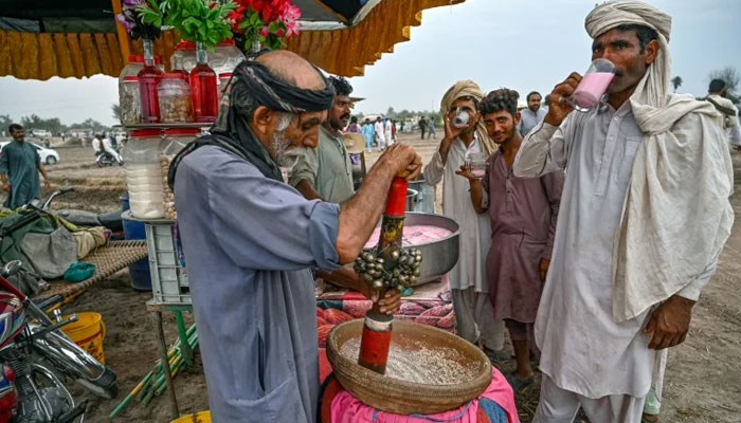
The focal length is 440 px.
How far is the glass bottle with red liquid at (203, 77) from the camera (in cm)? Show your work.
Opposite edges: (199, 42), (207, 122)
Physical size ≈ 39.6 cm
Size in pixels = √((207 − 199)² + (122 − 42)²) = 80 px
Distance from the camera = focal length × physical size ÷ size in pixels = 440 × 39.6 ÷ 80 = 217.8 cm
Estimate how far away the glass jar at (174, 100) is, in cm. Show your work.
Opposite edges: (172, 71), (176, 123)
Physical size ≈ 25.1 cm
Size in pixels = √((176 − 172)² + (123 − 71)²) = 52 px
Distance from the camera = focal length × physical size ÷ size in pixels = 440 × 25.1 ÷ 52 = 212.4 cm
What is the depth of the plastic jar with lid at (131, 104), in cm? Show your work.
Opposite edges: (128, 76), (131, 125)
Physical size ≈ 24.3 cm
Size in pixels = √((131 − 128)² + (125 − 76)²) = 49 px
Distance from the camera = focal length × physical size ÷ size in pixels = 440 × 24.3 ÷ 49 = 218.2 cm
